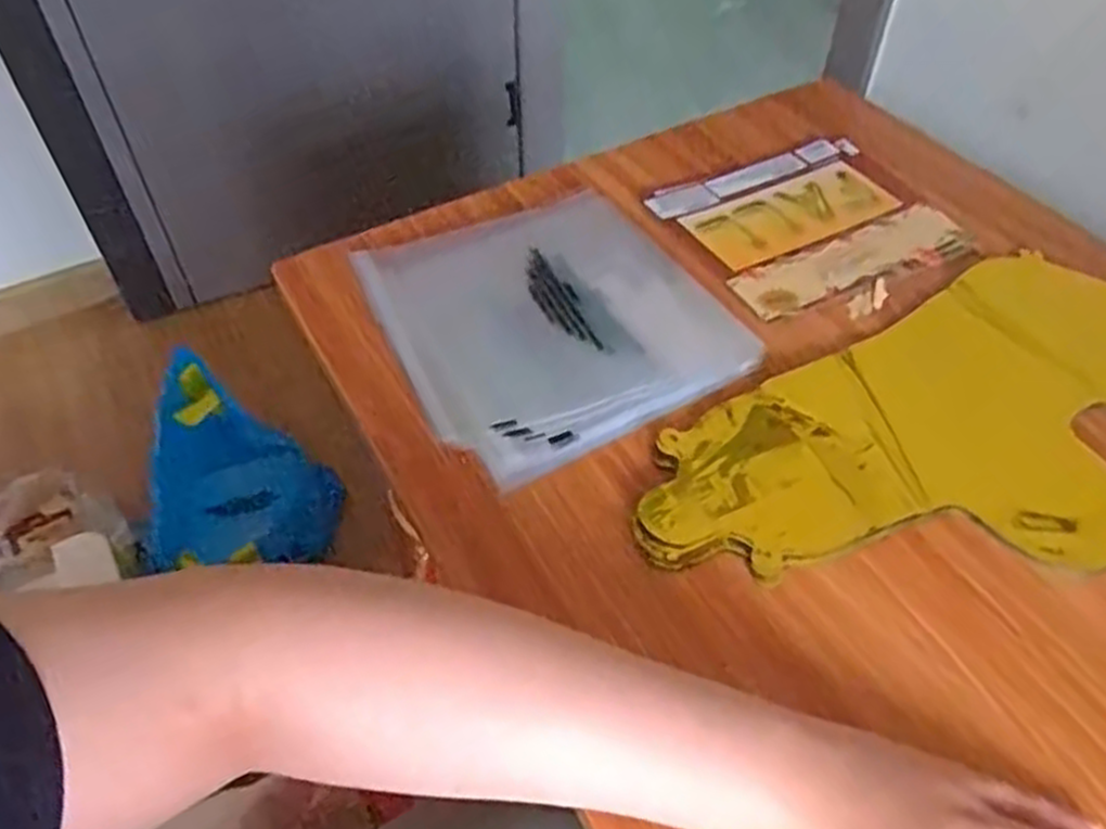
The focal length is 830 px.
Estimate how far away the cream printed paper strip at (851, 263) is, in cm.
60.8
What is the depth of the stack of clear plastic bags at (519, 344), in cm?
57.1
